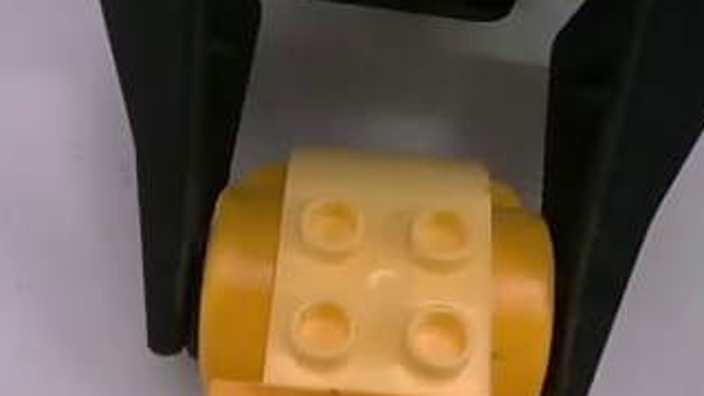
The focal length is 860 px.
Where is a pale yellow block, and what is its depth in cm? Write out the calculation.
Position in the image: (383, 278)
Edge pixels: (277, 266), (491, 284)
Size in pixels = √((491 − 277)² + (284 − 266)²) = 215 px
True size ≈ 3.2 cm
Depth = focal length × true size / size in pixels = 860 × 3.2 / 215 = 12.8 cm
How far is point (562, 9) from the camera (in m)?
0.198
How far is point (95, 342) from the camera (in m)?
0.161
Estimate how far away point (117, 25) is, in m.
0.122
